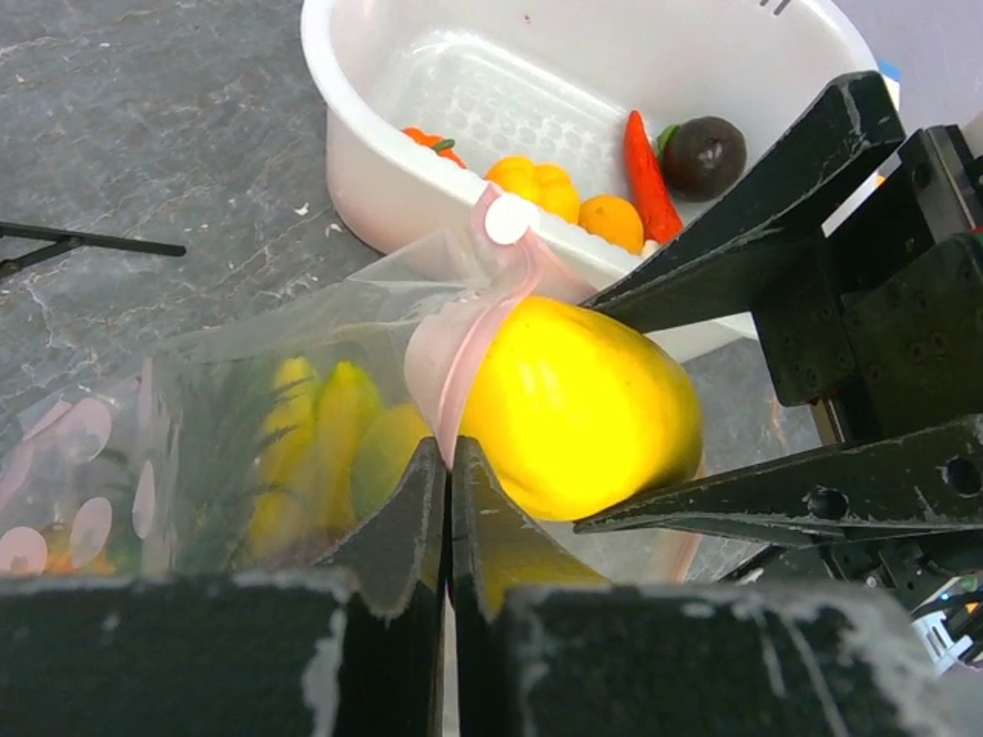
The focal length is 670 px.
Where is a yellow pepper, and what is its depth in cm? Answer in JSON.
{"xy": [532, 180], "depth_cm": 41.1}
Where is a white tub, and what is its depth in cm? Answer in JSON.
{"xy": [513, 76], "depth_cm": 53.6}
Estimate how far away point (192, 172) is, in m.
0.440
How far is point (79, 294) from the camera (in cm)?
39.5
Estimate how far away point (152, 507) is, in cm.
35.5
